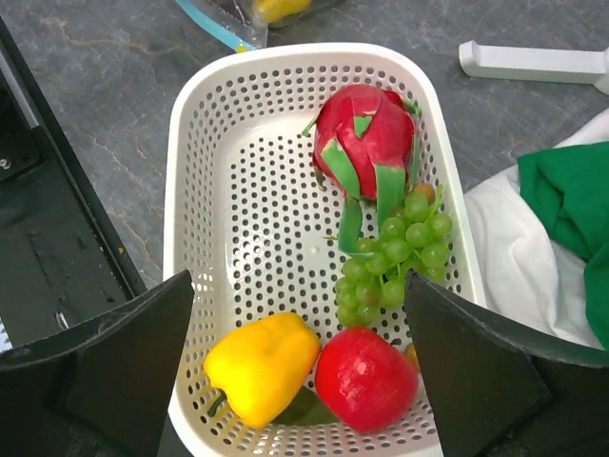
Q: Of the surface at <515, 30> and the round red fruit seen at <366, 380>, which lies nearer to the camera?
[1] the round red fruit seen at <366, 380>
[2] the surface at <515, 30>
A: 1
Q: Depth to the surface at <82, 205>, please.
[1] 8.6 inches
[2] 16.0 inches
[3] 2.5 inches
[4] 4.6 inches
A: 2
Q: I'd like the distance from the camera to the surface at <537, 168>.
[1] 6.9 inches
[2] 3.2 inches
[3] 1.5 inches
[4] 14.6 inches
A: 4
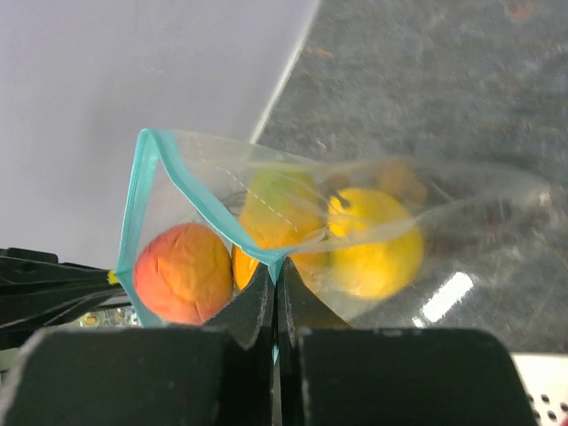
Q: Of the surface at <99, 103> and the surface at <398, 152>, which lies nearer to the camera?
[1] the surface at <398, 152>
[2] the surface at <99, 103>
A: 1
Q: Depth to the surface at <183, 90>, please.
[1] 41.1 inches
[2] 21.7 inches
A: 2
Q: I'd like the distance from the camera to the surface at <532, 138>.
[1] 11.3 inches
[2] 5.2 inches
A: 1
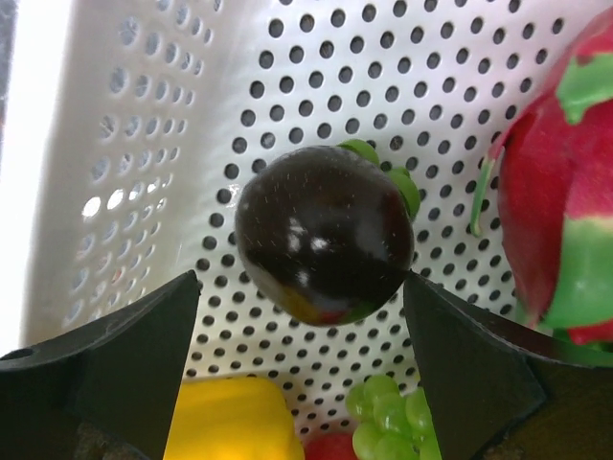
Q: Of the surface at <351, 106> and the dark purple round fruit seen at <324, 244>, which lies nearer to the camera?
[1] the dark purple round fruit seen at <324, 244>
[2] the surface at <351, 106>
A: 1
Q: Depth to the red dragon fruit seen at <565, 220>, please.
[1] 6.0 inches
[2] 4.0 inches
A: 2
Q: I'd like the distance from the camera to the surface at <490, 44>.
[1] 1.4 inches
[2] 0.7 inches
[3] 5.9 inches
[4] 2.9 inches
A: 3
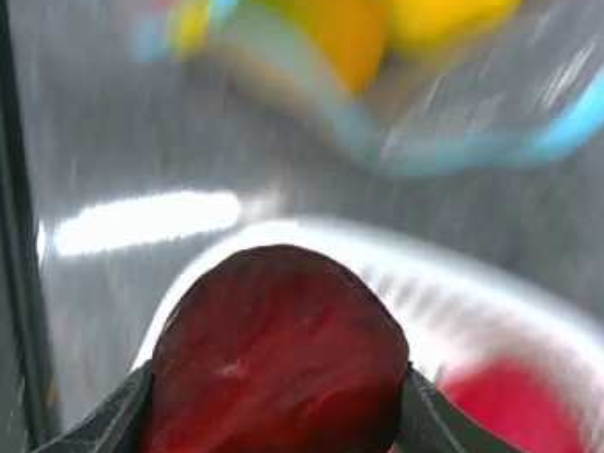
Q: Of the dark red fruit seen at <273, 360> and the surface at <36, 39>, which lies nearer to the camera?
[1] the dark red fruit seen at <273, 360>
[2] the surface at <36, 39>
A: 1
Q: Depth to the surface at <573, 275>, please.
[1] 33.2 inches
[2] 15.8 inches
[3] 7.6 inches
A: 2
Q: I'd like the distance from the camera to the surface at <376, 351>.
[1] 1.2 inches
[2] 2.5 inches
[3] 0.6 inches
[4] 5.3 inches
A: 4
